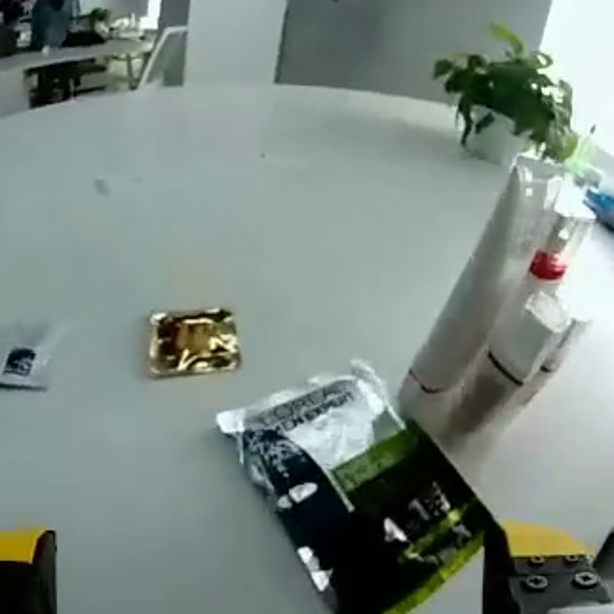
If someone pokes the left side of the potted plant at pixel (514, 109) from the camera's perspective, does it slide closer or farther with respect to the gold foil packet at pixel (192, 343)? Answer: farther
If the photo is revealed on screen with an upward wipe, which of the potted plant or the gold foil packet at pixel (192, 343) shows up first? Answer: the gold foil packet
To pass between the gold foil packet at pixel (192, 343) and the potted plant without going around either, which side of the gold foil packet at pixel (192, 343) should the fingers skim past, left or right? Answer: right
